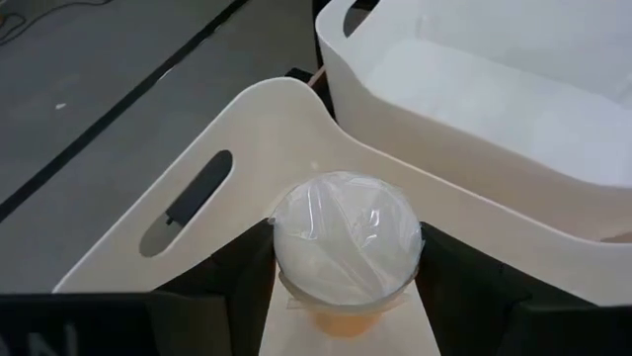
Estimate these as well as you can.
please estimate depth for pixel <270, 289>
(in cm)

8.5 centimetres.

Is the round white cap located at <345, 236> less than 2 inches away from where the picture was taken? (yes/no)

No.

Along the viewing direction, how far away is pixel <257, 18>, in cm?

It's roughly 167.6 centimetres from the lens.

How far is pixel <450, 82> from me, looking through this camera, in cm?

It's 23.7 centimetres away.

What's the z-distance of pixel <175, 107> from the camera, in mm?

That's 1390 millimetres.

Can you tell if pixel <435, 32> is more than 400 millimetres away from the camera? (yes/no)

No.

